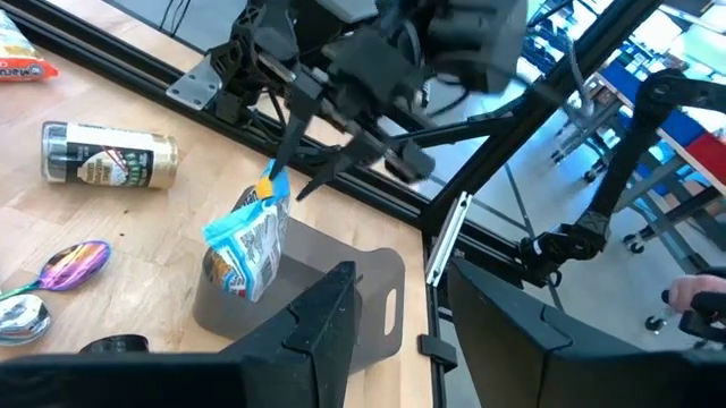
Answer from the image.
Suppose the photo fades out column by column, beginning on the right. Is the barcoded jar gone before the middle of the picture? no
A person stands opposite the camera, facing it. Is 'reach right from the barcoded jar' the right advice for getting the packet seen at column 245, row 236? no
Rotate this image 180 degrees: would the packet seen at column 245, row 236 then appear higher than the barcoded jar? yes
